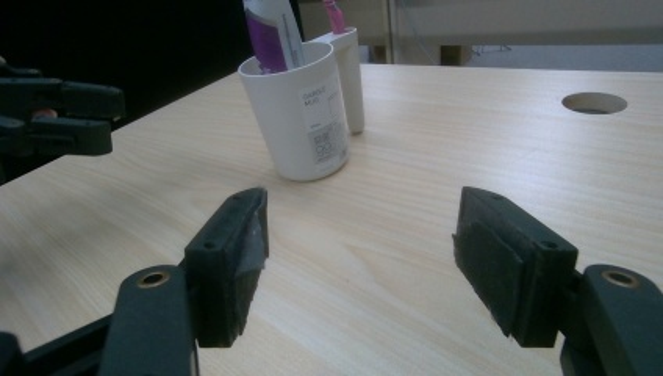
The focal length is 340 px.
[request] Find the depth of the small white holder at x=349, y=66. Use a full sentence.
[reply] The depth of the small white holder at x=349, y=66 is 30.2cm.
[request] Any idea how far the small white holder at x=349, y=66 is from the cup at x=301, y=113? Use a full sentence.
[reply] The Euclidean distance from the small white holder at x=349, y=66 to the cup at x=301, y=113 measures 8.3cm.
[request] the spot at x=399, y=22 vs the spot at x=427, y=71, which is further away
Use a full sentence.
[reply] Between the spot at x=399, y=22 and the spot at x=427, y=71, the greater distance from the camera belongs to the spot at x=399, y=22.
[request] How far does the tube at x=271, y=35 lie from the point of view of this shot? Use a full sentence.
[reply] The camera is separated from the tube at x=271, y=35 by 24.2cm.
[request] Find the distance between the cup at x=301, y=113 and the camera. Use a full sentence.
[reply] In camera coordinates, the cup at x=301, y=113 has a depth of 25.1cm.
